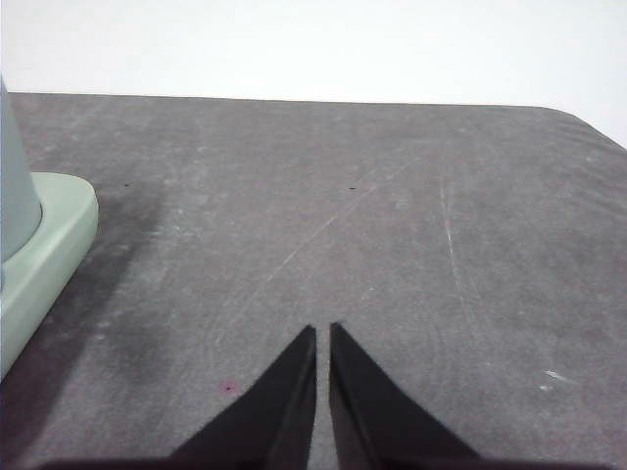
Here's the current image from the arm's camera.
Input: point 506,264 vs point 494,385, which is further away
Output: point 506,264
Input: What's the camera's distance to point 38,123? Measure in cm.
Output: 55.4
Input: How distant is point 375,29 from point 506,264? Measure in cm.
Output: 43.3
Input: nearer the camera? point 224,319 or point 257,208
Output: point 224,319
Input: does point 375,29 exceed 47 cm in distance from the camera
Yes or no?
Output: yes
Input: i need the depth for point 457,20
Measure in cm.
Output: 63.5
